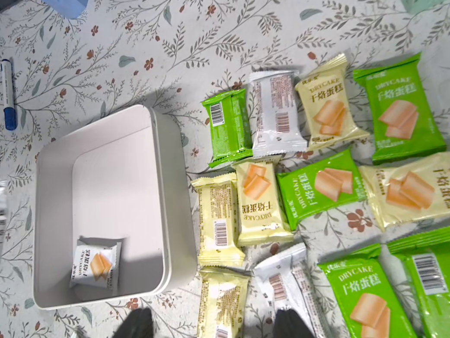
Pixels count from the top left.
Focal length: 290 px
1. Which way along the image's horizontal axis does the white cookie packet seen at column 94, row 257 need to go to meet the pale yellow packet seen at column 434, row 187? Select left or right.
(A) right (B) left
A
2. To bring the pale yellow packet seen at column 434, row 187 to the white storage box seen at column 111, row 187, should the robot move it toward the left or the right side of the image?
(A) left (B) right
A
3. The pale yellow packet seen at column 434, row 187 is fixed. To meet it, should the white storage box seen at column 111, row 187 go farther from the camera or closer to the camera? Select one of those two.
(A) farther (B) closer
B
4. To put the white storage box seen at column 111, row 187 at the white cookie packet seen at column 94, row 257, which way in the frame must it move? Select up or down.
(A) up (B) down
B
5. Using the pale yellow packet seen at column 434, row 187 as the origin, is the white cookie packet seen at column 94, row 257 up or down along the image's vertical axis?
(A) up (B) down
B
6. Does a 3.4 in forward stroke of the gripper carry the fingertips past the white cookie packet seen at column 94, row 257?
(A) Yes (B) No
B
